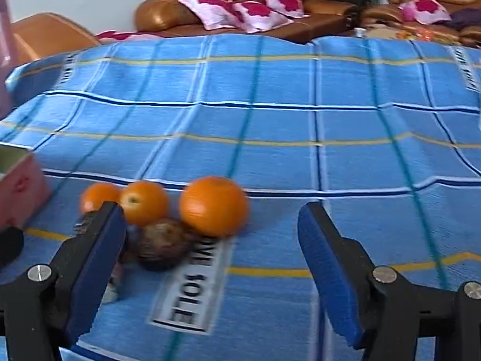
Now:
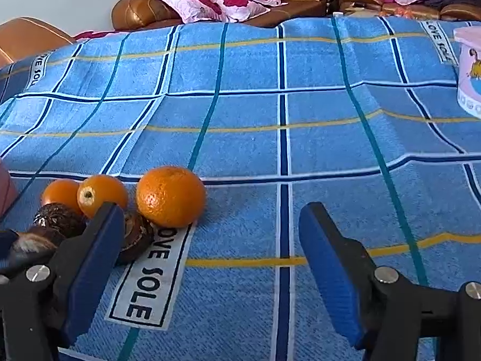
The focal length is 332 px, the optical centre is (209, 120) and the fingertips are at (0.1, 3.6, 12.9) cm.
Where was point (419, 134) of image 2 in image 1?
[445, 158]
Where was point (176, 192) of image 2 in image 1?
[222, 202]
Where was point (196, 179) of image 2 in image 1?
[239, 190]
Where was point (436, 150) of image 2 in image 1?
[460, 174]
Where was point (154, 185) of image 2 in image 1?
[199, 194]
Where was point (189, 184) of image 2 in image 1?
[232, 194]
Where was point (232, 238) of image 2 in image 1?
[272, 248]
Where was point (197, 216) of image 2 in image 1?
[239, 226]
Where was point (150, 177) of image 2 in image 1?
[196, 186]
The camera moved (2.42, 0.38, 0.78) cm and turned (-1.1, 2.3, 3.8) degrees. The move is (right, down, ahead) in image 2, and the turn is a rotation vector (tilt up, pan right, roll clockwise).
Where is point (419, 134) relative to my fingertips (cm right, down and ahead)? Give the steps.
Same point in image 1: (445, 158)
Lens distortion: too large to triangulate
Estimated depth ≈ 25.4 cm
Right of the camera ≈ 18.8 cm
Down from the camera ≈ 1.3 cm
Offset = (right, down, depth) − fingertips = (18.8, 1.3, 25.4) − (0.1, 3.6, 12.9) = (18.7, -2.3, 12.5) cm
If I closed now, would that point be between the fingertips? no
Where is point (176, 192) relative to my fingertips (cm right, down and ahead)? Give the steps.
Same point in image 1: (222, 202)
Lens distortion: small
Corrected for the turn = (222, 202) rotated by (1.1, -2.3, -3.8) degrees = (214, 195)
Shift in x = 214 − 176 = 38 px
Pixels from centre = 214 − 209 = 5 px
Depth = (focal length × move right − pixels from centre × move ahead) ÷ shift = (332 × 2.42 − 5 × 0.78) ÷ 38 = (803.44 − 3.9) ÷ 38 = 799.54 ÷ 38 = 21.0 cm
Right of the camera = (x − centre x) × depth ÷ focal length = (176 − 209) × 21.0 ÷ 332 = -2.1 cm
Down from the camera = (y − centre y) × depth ÷ focal length = (192 − 120) × 21.0 ÷ 332 = 4.6 cm
Offset = (right, down, depth) − fingertips = (-2.1, 4.6, 21.0) − (0.1, 3.6, 12.9) = (-2.2, 1.0, 8.1) cm
If I closed now, would that point be between the fingertips? no
